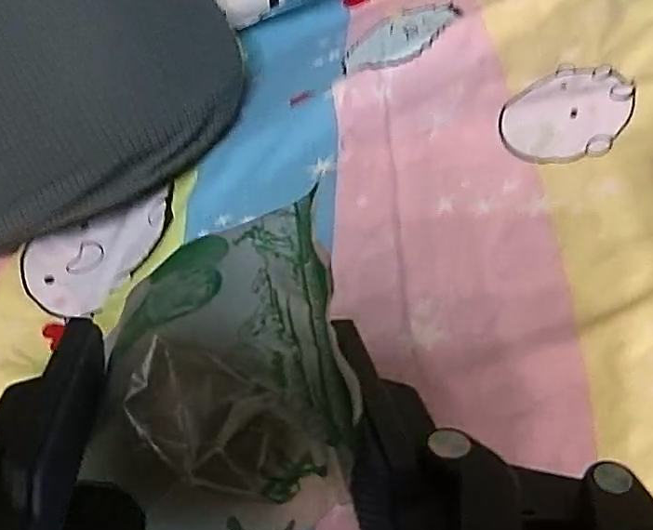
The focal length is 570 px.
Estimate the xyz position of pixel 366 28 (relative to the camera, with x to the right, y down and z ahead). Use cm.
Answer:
(4.0, -20.0, 46.0)

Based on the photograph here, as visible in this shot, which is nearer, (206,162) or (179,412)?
(179,412)

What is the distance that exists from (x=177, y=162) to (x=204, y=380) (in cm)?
35.2

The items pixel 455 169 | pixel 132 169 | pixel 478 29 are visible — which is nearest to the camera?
pixel 455 169

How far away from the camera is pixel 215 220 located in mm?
388

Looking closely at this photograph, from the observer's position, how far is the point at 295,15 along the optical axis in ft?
1.687

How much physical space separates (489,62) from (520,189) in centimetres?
11.1

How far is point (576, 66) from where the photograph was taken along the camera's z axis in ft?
0.982

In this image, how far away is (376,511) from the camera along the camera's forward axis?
0.082 metres

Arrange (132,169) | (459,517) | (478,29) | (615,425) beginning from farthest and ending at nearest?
(132,169)
(478,29)
(615,425)
(459,517)

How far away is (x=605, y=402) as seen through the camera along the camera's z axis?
0.642 feet

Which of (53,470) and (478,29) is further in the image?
(478,29)

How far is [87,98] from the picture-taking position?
1.245ft

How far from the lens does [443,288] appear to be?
0.266m

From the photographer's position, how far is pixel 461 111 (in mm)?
329

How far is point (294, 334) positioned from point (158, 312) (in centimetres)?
2.6

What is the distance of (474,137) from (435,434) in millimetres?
255

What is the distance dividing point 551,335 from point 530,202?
0.073 meters

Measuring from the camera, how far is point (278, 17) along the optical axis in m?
0.521

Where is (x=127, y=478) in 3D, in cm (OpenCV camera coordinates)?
(-3.5, 4.1, 9.8)

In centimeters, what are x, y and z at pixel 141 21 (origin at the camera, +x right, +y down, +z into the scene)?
(-13.3, -18.0, 38.0)

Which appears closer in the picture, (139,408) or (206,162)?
(139,408)

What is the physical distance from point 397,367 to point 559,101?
0.168 m
